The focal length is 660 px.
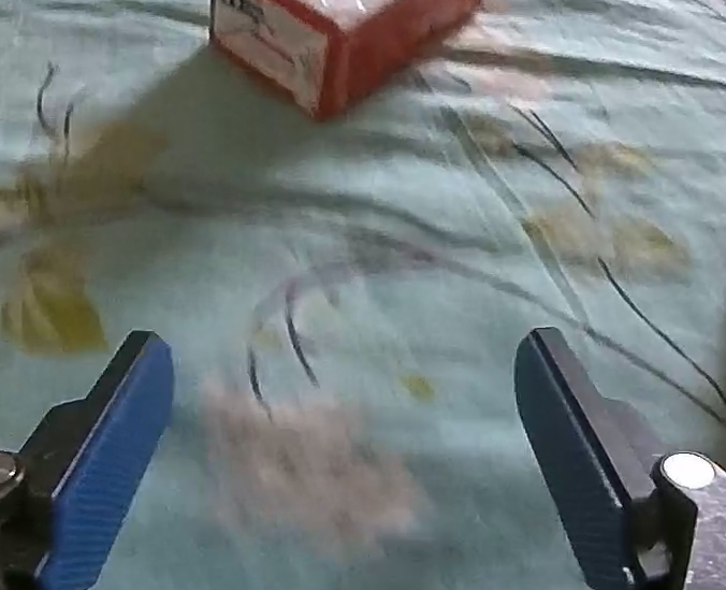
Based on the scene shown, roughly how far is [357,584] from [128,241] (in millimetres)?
90

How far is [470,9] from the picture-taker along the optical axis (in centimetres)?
20.2

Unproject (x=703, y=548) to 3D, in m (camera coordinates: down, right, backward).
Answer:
(0.031, 0.039, -0.066)

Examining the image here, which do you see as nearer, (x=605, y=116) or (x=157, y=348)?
(x=157, y=348)

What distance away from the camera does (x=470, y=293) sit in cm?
15.4

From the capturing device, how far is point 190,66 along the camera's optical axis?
176 millimetres

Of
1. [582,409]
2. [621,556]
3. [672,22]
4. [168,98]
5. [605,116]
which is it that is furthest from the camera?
[672,22]

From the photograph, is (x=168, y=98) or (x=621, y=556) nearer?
(x=621, y=556)

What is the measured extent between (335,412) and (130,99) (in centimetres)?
10.1

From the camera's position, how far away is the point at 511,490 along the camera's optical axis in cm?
13.1

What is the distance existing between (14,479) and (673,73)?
22.8cm

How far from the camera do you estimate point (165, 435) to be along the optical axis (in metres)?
0.13

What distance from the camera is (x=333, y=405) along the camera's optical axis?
13.5 centimetres

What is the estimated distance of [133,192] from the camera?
0.500ft

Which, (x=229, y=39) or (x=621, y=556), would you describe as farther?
(x=229, y=39)

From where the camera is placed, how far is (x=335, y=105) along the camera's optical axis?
0.561ft

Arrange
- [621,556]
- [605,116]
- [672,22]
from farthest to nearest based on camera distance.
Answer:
[672,22]
[605,116]
[621,556]

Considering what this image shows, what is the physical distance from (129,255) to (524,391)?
90 millimetres

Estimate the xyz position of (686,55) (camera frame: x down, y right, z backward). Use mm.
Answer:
(-84, 123, -215)

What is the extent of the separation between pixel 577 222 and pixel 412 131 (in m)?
0.05

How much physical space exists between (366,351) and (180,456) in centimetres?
4.5

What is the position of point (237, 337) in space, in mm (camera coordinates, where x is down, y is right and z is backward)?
(9, -26, -139)

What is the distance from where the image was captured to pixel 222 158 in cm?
16.2
